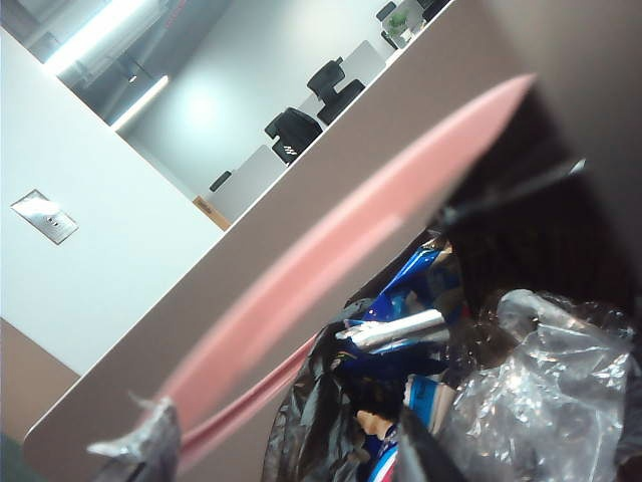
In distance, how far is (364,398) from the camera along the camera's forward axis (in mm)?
261

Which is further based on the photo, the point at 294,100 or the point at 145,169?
the point at 294,100

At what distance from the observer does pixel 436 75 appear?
65.8 cm

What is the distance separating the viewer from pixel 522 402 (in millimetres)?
197

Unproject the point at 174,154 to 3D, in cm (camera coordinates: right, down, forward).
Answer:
(-198.1, -112.2, 582.0)

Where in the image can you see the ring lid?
[331,261]

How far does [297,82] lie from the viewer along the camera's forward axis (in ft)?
17.311

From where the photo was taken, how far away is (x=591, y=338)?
0.647 ft

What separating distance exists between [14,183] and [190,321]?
1631mm

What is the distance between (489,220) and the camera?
4.65 inches

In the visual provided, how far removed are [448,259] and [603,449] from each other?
0.464ft

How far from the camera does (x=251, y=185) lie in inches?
169.06

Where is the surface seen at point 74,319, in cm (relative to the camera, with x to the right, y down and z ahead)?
(-95.7, 29.1, 172.0)

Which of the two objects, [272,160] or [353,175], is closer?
[353,175]

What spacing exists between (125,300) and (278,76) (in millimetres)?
4099

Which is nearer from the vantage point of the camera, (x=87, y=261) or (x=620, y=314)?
(x=620, y=314)

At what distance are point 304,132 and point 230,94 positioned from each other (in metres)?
3.099

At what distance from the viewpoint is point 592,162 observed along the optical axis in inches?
3.68
